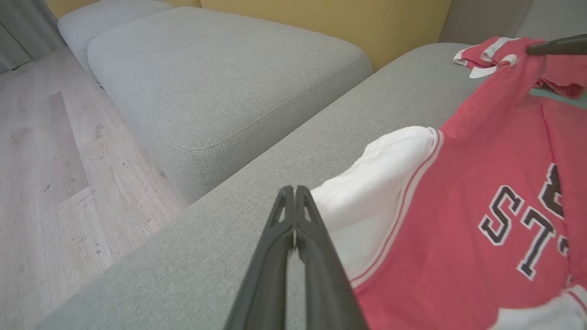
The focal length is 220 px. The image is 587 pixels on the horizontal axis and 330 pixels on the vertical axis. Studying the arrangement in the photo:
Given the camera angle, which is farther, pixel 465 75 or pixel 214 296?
pixel 465 75

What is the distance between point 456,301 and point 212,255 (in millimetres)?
208

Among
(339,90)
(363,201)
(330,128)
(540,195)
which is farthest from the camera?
(339,90)

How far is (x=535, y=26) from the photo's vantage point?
2.065 feet

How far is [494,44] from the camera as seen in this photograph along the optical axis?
368 millimetres

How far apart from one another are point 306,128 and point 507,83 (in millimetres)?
255

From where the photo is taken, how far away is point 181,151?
0.399 meters

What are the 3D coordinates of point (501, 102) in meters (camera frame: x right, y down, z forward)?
(0.246, -0.086, 0.254)

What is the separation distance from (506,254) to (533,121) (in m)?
0.212

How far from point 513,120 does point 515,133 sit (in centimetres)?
2.7

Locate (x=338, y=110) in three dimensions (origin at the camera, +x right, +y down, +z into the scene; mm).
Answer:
(73, -105, 358)

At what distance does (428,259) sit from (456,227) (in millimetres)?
44

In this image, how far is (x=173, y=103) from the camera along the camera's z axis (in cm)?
46.2

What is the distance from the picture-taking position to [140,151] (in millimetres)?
948

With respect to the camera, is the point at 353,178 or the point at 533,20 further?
the point at 533,20

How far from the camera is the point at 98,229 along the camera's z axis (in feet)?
2.337

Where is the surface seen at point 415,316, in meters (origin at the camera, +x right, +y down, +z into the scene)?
(0.093, 0.108, 0.166)

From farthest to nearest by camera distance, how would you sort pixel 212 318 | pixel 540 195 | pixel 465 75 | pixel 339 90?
1. pixel 339 90
2. pixel 465 75
3. pixel 540 195
4. pixel 212 318

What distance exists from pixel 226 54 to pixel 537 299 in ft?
2.244

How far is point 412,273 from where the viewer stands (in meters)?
0.185

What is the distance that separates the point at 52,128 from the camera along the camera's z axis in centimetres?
115.0

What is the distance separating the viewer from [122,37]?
812mm

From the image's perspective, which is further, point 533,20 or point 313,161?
point 533,20
